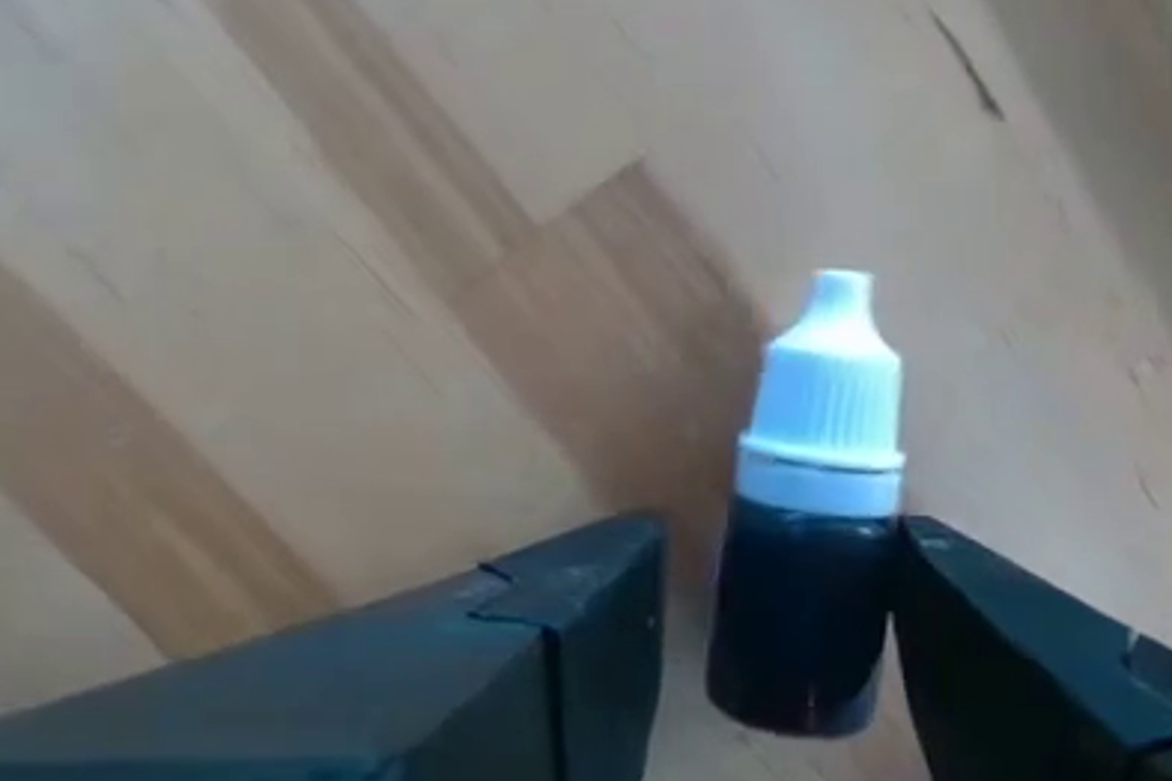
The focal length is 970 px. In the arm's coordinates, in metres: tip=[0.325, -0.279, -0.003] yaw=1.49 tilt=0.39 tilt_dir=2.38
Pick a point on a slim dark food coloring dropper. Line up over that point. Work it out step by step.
Slim dark food coloring dropper: at (803, 582)
Going straight down, the gripper lands at: (791, 552)
Offset right in the image: about -0.003 m
Offset up in the image: about 0.001 m
Image right, in the arm's axes = (cos(yaw), sin(yaw)) = (cos(1.49), sin(1.49)) = (0.081, 0.997)
Image up, in the arm's axes = (-sin(yaw), cos(yaw)) = (-0.997, 0.081)
Move = offset right * image right + offset up * image up = -0.003 * (0.081, 0.997) + 0.001 * (-0.997, 0.081) = (-0.001, -0.003) m
New position = tip + move = (0.325, -0.279) + (-0.001, -0.003) = (0.324, -0.282) m
Distance to move = sqrt((-0.001)^2 + (-0.003)^2) = 0.003 m
Lined up to begin with (within 0.02 m)? 0.003 < 0.02, so yes
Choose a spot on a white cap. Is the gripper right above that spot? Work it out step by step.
White cap: at (830, 380)
Going straight down, the gripper lands at: (791, 552)
Offset right in the image: about -0.001 m
Offset up in the image: about 0.020 m
Image right, in the arm's axes = (cos(yaw), sin(yaw)) = (cos(1.49), sin(1.49)) = (0.081, 0.997)
Image up, in the arm's axes = (-sin(yaw), cos(yaw)) = (-0.997, 0.081)
Move = offset right * image right + offset up * image up = -0.001 * (0.081, 0.997) + 0.020 * (-0.997, 0.081) = (-0.020, 0.001) m
New position = tip + move = (0.325, -0.279) + (-0.020, 0.001) = (0.305, -0.278) m
Distance to move = sqrt((-0.020)^2 + 0.001^2) = 0.02002 m
Lined up (within 0.02 m)? 0.02002 >= 0.02, so no
